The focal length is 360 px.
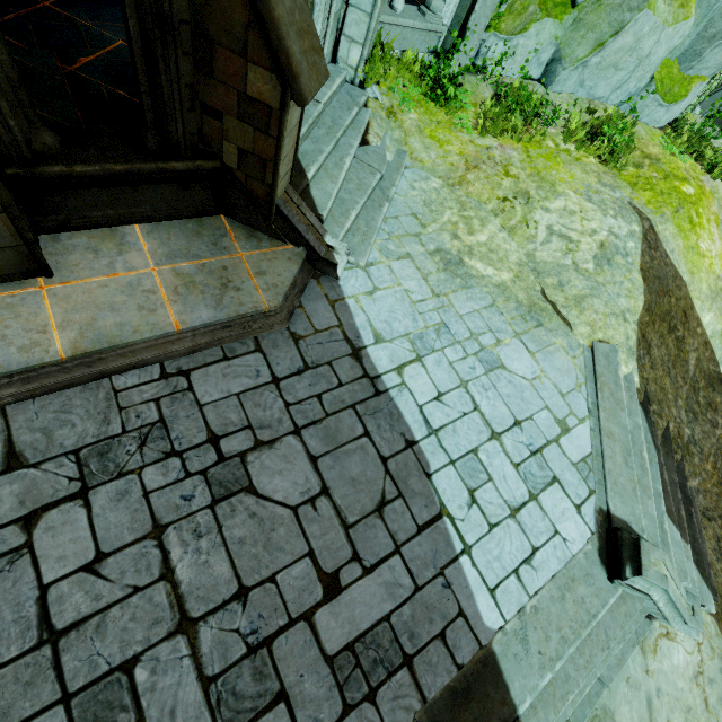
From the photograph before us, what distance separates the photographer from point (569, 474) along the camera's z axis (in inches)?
216

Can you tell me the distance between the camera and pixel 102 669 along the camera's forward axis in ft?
9.96

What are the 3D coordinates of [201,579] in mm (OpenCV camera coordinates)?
(-1556, 2128, 3520)

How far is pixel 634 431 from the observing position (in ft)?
21.3

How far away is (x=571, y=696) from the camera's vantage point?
410 centimetres

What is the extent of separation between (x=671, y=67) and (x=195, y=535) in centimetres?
1622

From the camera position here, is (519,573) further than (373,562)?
Yes

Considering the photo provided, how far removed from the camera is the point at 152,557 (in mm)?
3477

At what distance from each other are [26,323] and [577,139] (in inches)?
476

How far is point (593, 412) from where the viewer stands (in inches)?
245

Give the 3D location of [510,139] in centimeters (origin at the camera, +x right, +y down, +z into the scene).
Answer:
(365, -541, 881)

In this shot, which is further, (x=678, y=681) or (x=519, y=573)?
(x=678, y=681)

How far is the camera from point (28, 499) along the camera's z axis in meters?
3.39

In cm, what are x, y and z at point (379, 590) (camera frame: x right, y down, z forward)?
(20, 252, 396)

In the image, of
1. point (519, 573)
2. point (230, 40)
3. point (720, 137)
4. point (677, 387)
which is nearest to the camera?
point (230, 40)

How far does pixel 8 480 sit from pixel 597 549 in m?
6.98

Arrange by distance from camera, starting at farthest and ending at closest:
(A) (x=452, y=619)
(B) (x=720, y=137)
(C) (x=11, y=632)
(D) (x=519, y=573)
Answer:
(B) (x=720, y=137) → (D) (x=519, y=573) → (A) (x=452, y=619) → (C) (x=11, y=632)

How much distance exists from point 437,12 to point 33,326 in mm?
10157

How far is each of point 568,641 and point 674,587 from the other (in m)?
2.22

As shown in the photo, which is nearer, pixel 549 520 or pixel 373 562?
pixel 373 562

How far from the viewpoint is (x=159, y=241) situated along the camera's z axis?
474 cm

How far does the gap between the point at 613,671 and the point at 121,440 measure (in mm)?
6843

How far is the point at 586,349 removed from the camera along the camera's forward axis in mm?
6938
